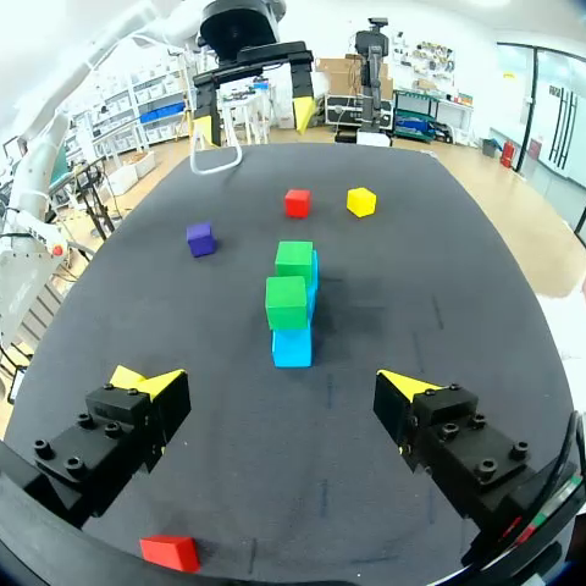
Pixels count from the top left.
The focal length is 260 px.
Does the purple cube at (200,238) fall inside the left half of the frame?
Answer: yes
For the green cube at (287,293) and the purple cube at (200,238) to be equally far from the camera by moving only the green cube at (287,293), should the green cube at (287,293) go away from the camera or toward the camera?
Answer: away from the camera
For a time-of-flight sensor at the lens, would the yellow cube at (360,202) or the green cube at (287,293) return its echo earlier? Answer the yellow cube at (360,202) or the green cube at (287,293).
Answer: the green cube
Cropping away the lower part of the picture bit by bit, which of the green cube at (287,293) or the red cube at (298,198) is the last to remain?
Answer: the red cube
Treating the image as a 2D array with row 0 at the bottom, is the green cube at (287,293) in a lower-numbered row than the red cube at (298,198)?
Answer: yes
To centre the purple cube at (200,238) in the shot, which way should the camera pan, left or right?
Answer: left
